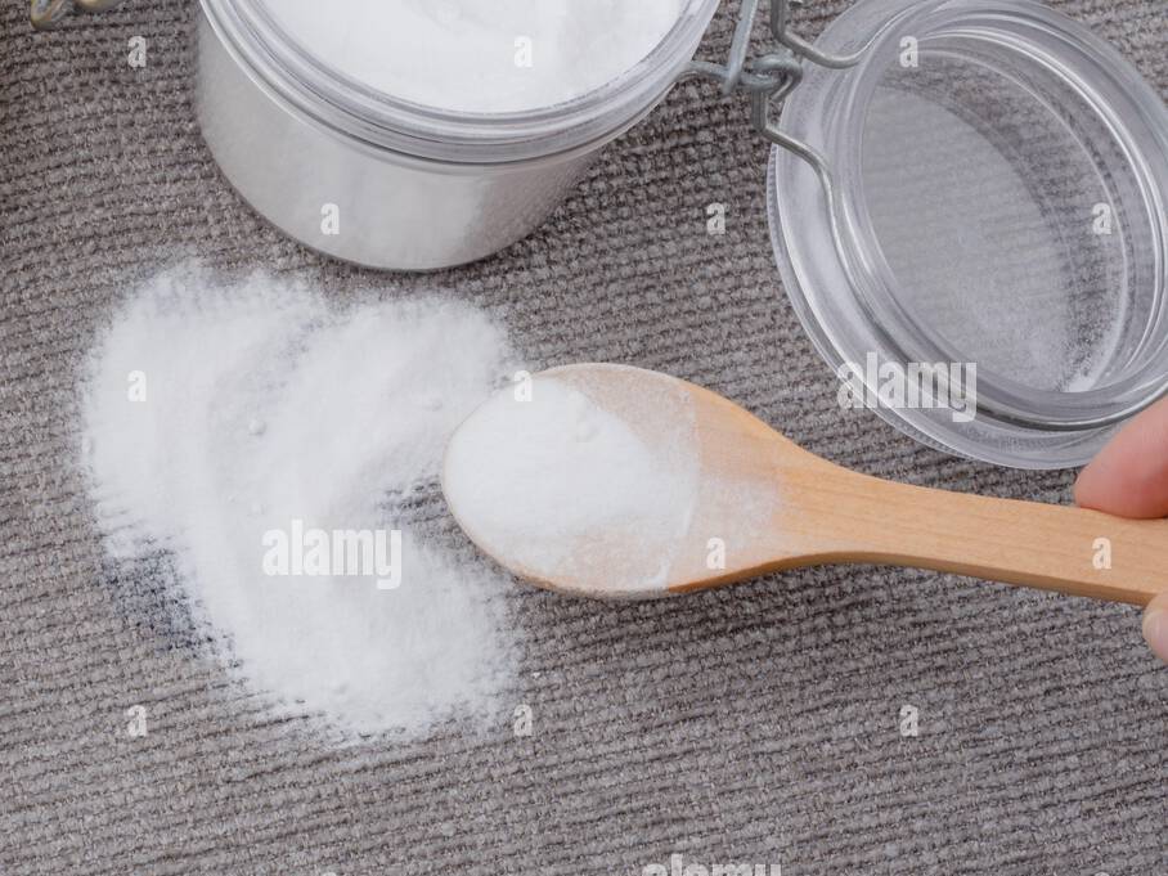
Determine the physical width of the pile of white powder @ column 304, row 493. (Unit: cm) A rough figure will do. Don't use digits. Eight centimetres.
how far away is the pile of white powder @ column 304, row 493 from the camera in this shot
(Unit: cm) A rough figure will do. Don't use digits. Forty-four centimetres.
